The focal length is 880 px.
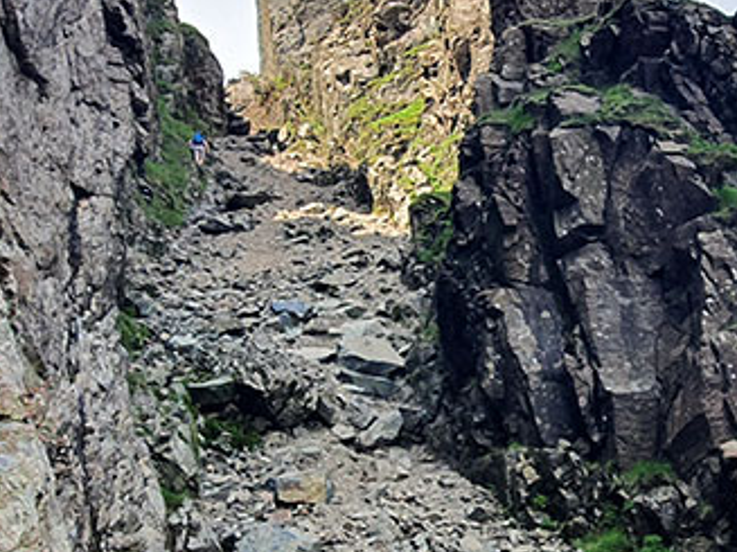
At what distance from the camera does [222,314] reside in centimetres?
2853

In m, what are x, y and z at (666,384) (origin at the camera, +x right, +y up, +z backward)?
(7.28, -2.63, -20.76)

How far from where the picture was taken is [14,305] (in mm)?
12821

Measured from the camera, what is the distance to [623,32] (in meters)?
29.5

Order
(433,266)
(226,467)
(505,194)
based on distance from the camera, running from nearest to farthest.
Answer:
(226,467) → (505,194) → (433,266)

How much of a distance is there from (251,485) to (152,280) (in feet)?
36.9

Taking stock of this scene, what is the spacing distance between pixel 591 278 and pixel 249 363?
949cm

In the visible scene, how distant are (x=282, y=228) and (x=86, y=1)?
1508 cm

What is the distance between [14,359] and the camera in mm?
10871

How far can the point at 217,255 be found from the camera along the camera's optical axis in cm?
3463

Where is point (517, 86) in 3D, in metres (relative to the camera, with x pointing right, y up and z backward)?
(5.25, 6.61, -30.98)

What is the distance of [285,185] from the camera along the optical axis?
4488 centimetres

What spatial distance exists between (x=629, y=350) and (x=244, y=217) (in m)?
21.5

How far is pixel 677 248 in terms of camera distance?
22127mm

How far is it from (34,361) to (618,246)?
15.2 metres

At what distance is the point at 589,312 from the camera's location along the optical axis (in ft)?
73.5

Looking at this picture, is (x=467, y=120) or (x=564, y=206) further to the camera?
(x=467, y=120)

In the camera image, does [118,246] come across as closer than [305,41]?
Yes

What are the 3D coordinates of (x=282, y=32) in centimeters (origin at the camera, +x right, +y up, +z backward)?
(-582, 1708, -6495)

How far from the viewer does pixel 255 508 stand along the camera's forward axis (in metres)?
19.6

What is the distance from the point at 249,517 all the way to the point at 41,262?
7158mm

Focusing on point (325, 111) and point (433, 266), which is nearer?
point (433, 266)

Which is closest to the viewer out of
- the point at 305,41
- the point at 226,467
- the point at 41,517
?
the point at 41,517
